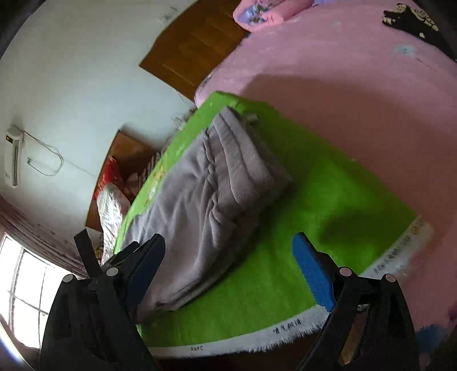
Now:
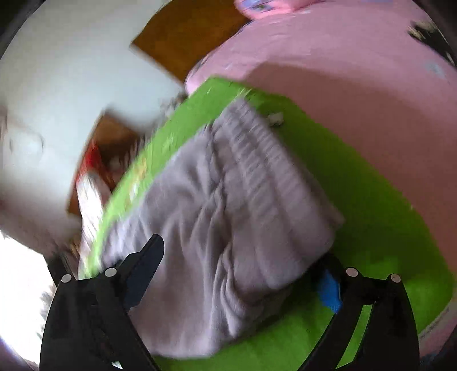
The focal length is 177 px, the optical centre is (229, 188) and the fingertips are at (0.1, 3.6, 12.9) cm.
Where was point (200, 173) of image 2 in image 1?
[198, 159]
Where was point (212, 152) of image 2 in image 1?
[207, 145]
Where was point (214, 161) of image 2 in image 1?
[208, 150]
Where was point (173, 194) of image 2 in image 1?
[181, 178]
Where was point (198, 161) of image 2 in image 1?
[198, 152]
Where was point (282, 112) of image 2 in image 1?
[256, 113]
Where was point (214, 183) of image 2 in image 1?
[208, 161]
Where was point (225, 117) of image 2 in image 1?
[216, 120]
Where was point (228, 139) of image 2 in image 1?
[218, 135]
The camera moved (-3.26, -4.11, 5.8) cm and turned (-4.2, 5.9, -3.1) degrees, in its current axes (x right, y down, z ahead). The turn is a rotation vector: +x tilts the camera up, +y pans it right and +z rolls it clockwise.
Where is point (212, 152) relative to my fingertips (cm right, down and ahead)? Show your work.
In image 1: (207, 145)
Lens distortion: small
Without the rotation = (207, 145) rotated by (4.2, -5.9, 3.1) degrees = (190, 128)
Disparity in y = 128 − 152 = -24 px
Pixels from centre = 128 − 188 = -60 px
Depth = (focal length × move down − pixels from centre × move ahead) / disparity = (177 × (-4.11) − (-60) × 5.8) / (-24) = (-727.47 − (-348)) / (-24) = -379.47 / (-24) = 15.8 cm
Right of the camera = (x − centre x) × depth / focal length = (212 − 229) × 15.8 / 177 = -1.5 cm
Down from the camera = (y − centre y) × depth / focal length = (152 − 188) × 15.8 / 177 = -3.2 cm
From the fingertips = (right, down, depth) − fingertips = (-1.5, -3.2, 15.8) − (0.1, 3.6, 12.9) = (-1.6, -6.8, 2.9) cm
Would closing now pinch that exact spot? no
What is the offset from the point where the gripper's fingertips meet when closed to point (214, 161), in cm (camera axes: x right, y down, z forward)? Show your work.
In image 1: (208, 150)
Lens distortion: small
Without the rotation = (208, 150) rotated by (4.2, -5.9, 3.1) degrees = (191, 134)
Disparity in y = 134 − 161 = -27 px
Pixels from centre = 134 − 188 = -54 px
Depth = (focal length × move down − pixels from centre × move ahead) / disparity = (177 × (-4.11) − (-54) × 5.8) / (-27) = (-727.47 − (-313.2)) / (-27) = -414.27 / (-27) = 15.3 cm
Right of the camera = (x − centre x) × depth / focal length = (214 − 229) × 15.3 / 177 = -1.3 cm
Down from the camera = (y − centre y) × depth / focal length = (161 − 188) × 15.3 / 177 = -2.3 cm
From the fingertips = (right, down, depth) − fingertips = (-1.3, -2.3, 15.3) − (0.1, 3.6, 12.9) = (-1.4, -5.9, 2.4) cm
Would closing now pinch that exact spot? no
